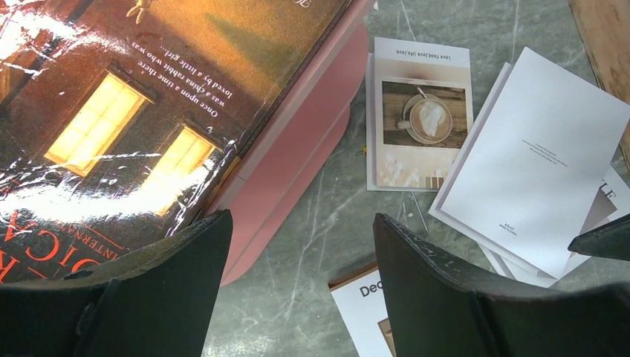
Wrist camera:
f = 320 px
### Answer true or false: the coffee-photo book at x=420, y=100 is to the right of the plain white book at x=534, y=167.
False.

### If the arm carries something sideways from the plain white book at x=534, y=167 to the coffee-photo book at x=420, y=100, which direction does it move across the picture, left or right?
Left.

### A caption banner slides in from one edge of the photo. From which edge, top or bottom, must it come to cover the plain white book at x=534, y=167 before the coffee-photo book at x=420, y=100?
Bottom.

